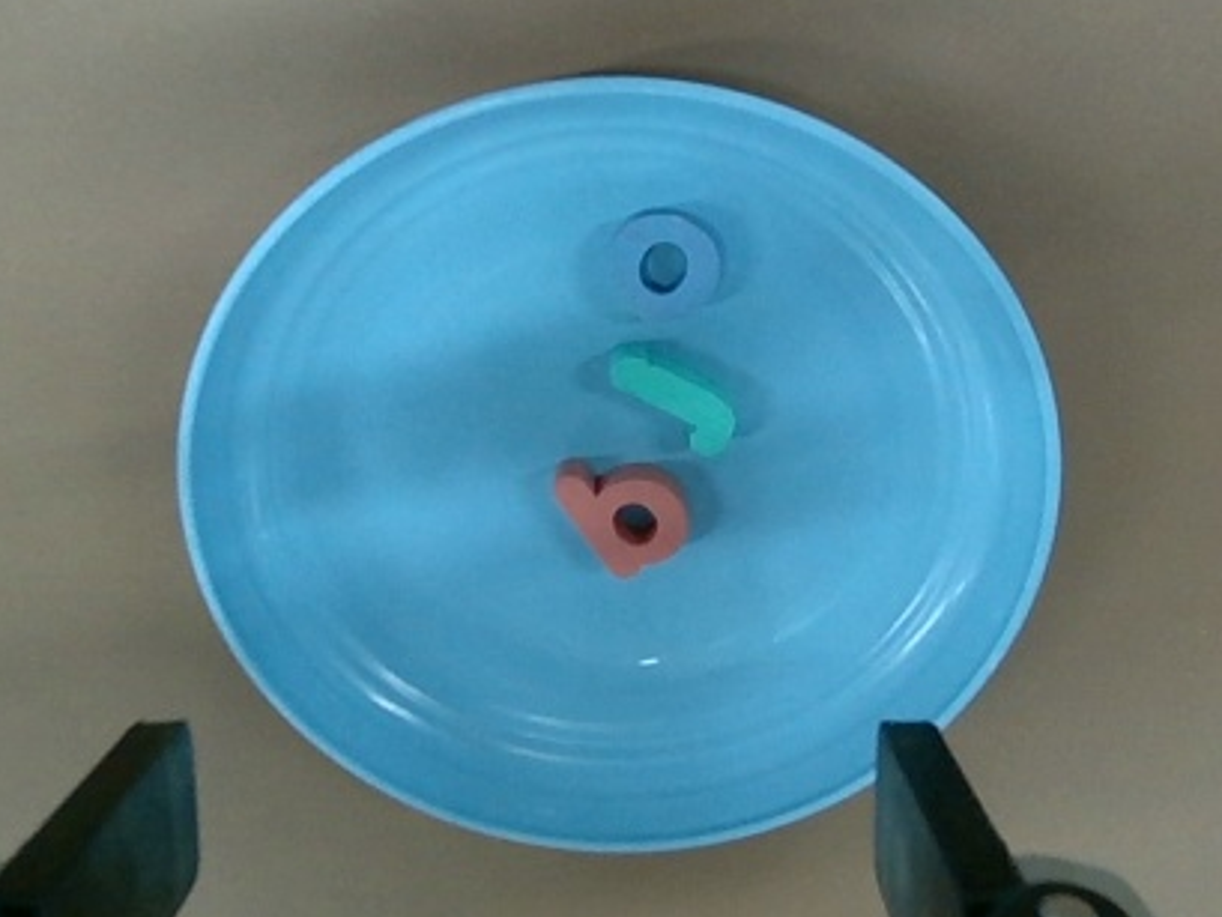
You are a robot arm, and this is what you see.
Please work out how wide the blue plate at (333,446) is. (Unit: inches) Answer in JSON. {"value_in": 8}
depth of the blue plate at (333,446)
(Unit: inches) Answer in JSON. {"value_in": 11}
